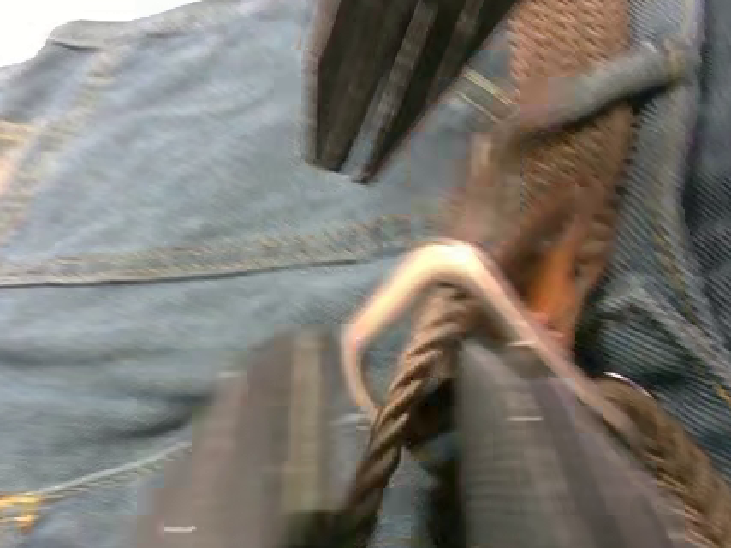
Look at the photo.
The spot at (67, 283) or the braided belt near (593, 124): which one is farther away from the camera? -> The spot at (67, 283)
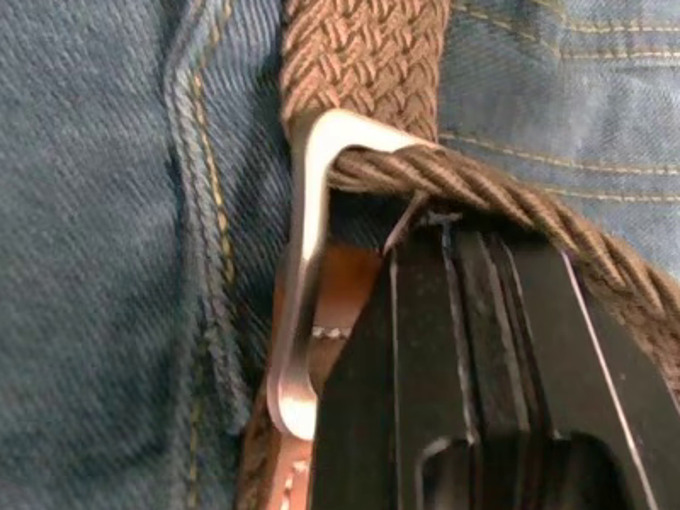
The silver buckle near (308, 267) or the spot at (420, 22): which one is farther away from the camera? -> The spot at (420, 22)
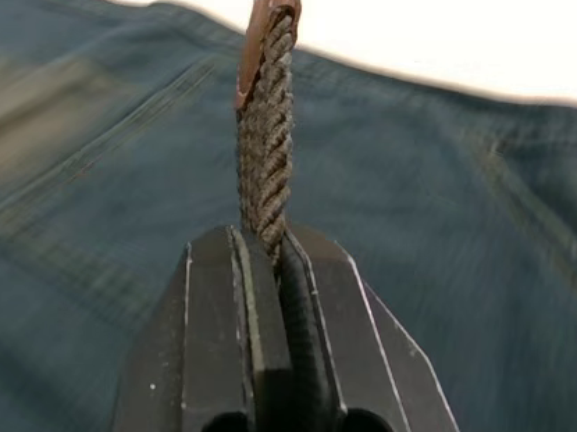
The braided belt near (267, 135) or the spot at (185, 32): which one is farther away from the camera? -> The spot at (185, 32)
